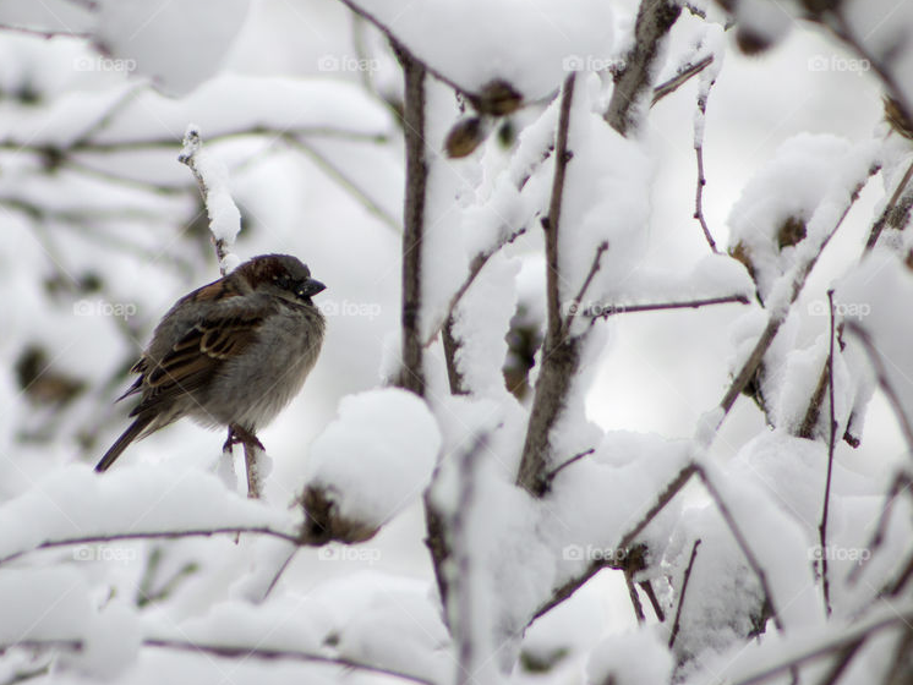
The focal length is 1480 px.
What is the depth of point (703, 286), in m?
0.997
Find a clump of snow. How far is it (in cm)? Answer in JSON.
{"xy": [375, 455], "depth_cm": 75.3}
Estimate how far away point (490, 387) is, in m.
1.038
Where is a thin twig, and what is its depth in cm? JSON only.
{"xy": [115, 538], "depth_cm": 77.1}
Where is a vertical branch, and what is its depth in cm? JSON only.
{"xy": [556, 325], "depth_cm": 95.0}
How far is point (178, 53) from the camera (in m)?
0.755
